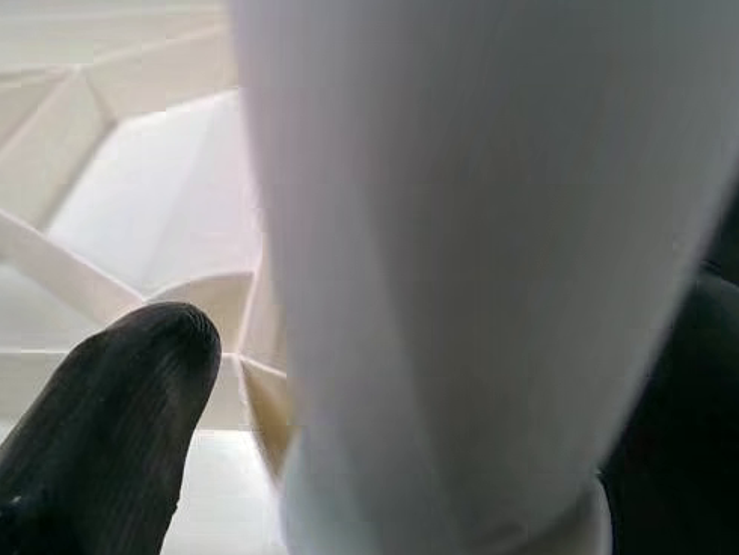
the surface at [121, 341] depth:
3.0 in
lens-to-surface at [190, 335] distance:
3.2 in
the surface at [521, 39]–the surface at [462, 67] distance:
0.3 in
estimated depth of the surface at [62, 379]:
2.7 in
